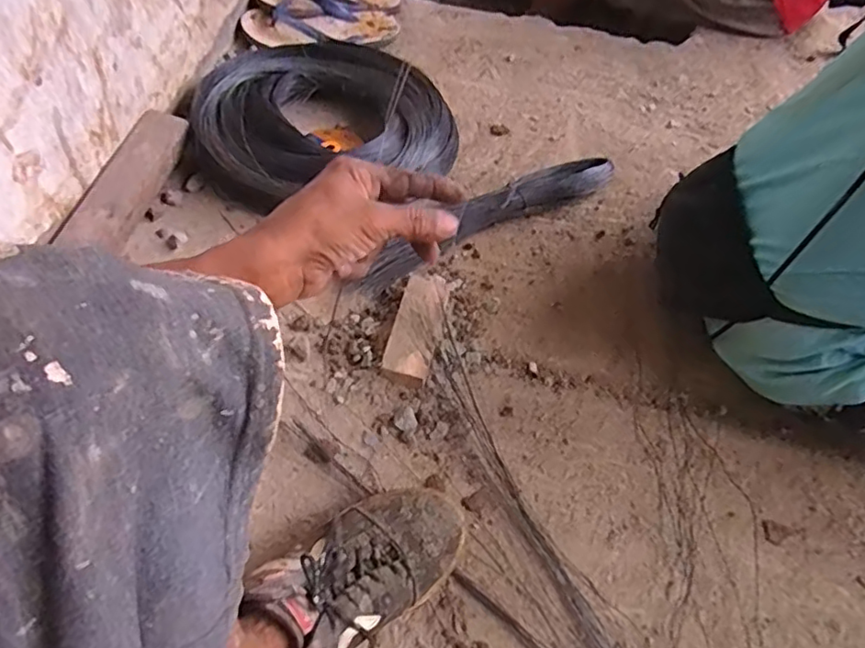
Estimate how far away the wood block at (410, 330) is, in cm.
73.5
